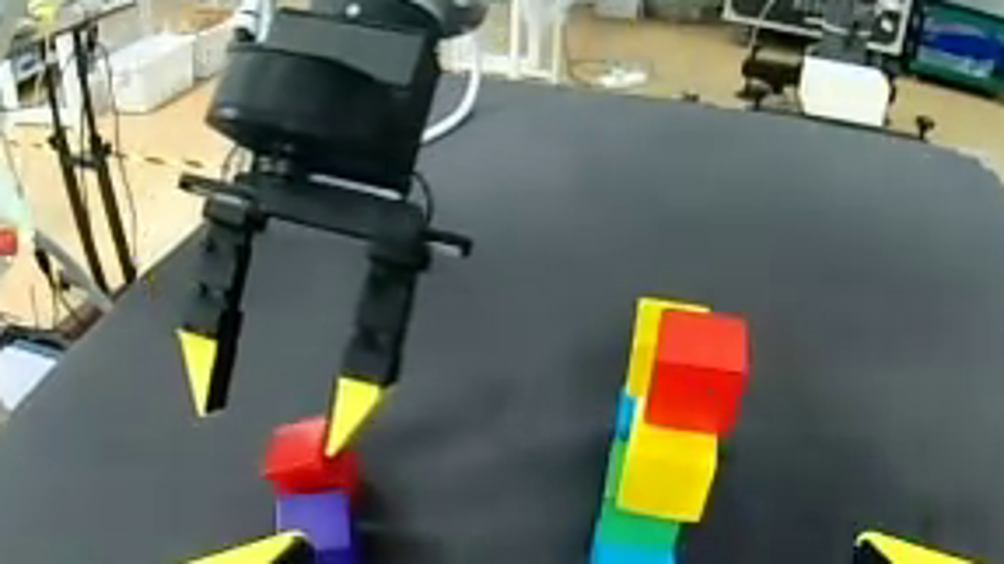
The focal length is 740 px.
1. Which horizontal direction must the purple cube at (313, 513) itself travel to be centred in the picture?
Right.
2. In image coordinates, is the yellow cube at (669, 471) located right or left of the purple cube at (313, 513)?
Right.
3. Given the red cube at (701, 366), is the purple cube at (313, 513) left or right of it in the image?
Left.
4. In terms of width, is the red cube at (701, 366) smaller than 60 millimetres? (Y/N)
Y.
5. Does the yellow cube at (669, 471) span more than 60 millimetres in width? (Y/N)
N.
